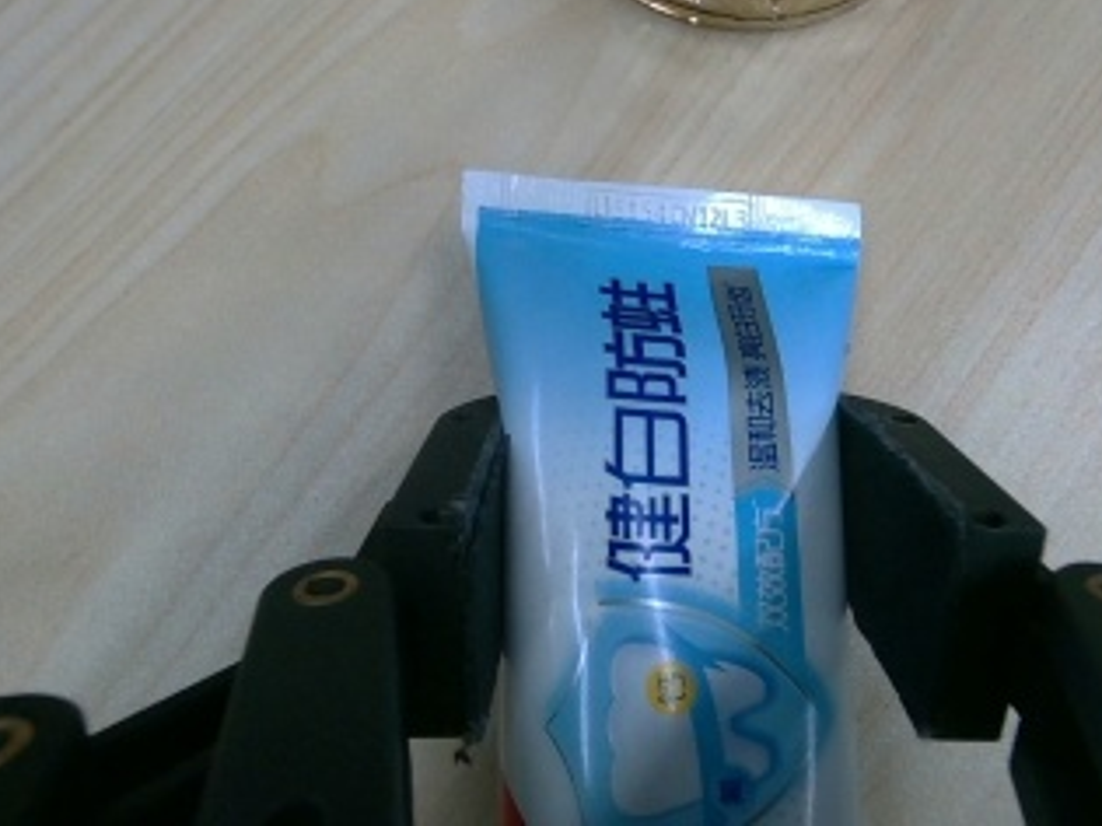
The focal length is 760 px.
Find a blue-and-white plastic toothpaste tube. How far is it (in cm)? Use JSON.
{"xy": [666, 295], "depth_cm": 10.2}
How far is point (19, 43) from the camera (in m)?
0.129
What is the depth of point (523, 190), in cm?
11.3
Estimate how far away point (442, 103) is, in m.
0.127
